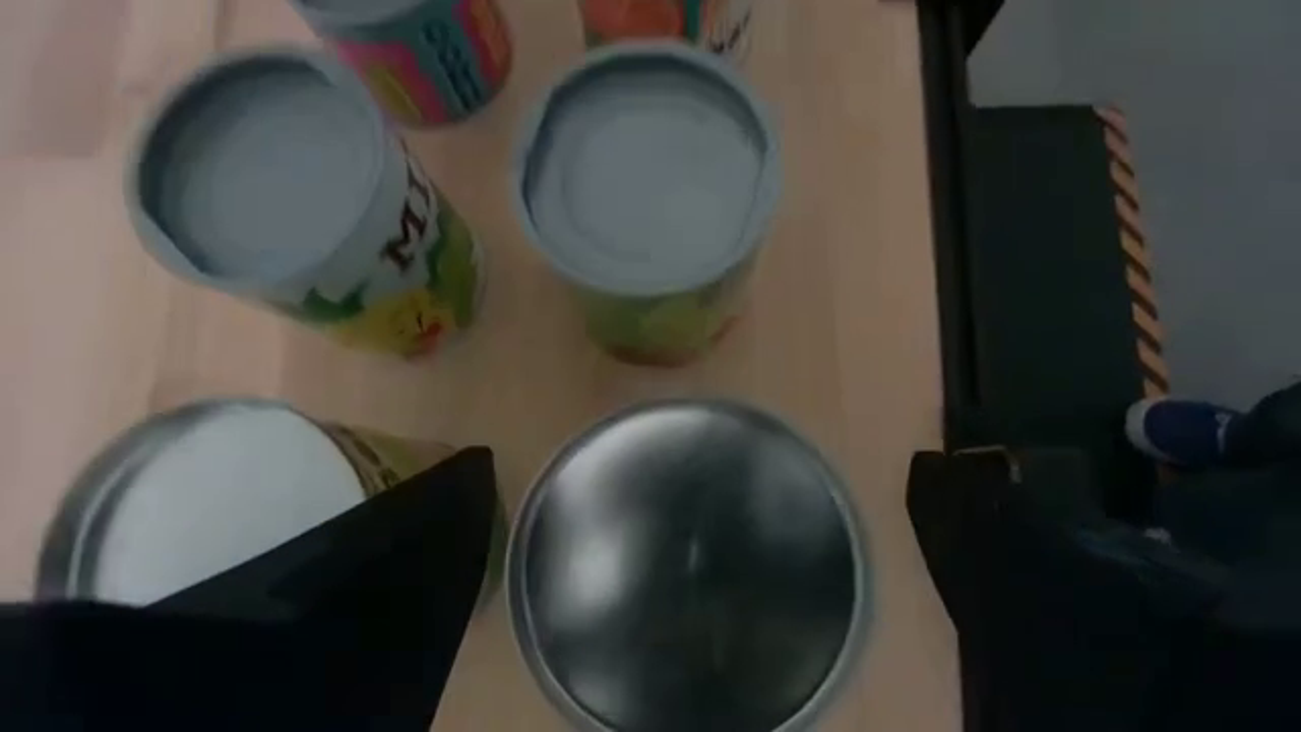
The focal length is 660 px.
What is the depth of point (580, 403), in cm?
23.7
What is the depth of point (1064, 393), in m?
1.06
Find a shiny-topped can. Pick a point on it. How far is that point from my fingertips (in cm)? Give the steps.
Where the fingertips would meet: at (715, 487), depth ≈ 11.0 cm
Shiny-topped can: at (688, 576), depth ≈ 12.3 cm
Ahead = object depth − fingertip depth = 12.3 − 11.0 = 1.3 cm
Right of the fingertips ≈ -0.4 cm
Down from the fingertips ≈ 1.9 cm
Straight-line distance = √(ahead² + right² + down²) = √(1.3² + (-0.4)² + 1.9²) = 2.3 cm
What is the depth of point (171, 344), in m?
0.29
